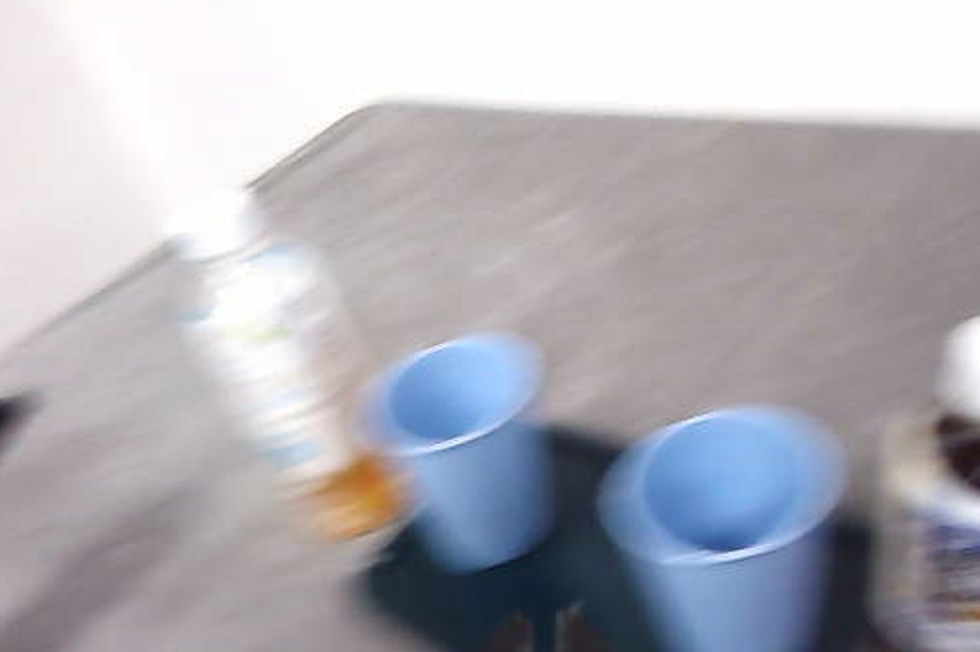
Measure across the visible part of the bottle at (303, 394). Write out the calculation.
Real size ≈ 21.1 cm
Opposite edges: (205, 198), (370, 528)
Apparent size = √((370 - 205)² + (528 - 198)²) = 369 px
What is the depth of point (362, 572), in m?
0.516
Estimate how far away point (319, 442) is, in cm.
51.0
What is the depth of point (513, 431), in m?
0.439
